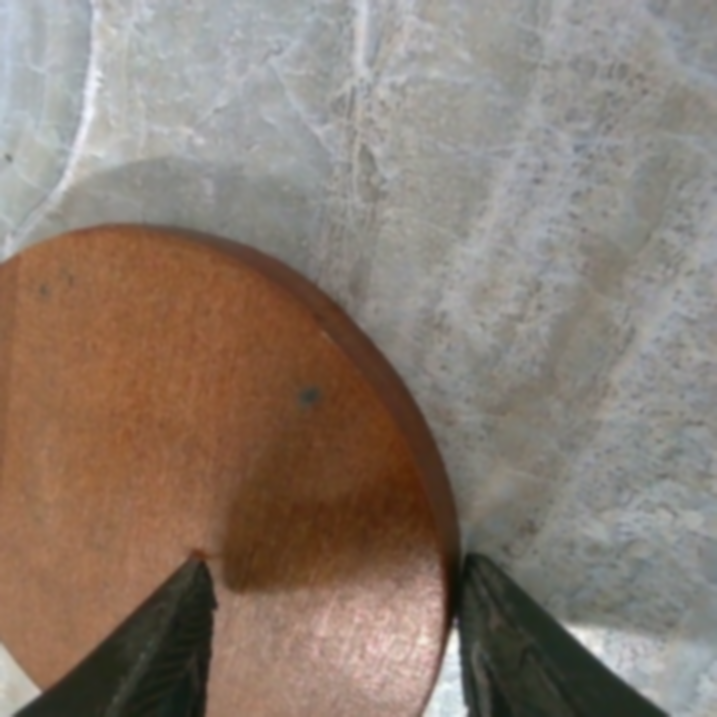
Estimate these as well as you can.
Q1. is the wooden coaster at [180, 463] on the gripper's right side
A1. no

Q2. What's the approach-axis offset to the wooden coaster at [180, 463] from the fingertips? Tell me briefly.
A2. Estimated 1.0 centimeters.

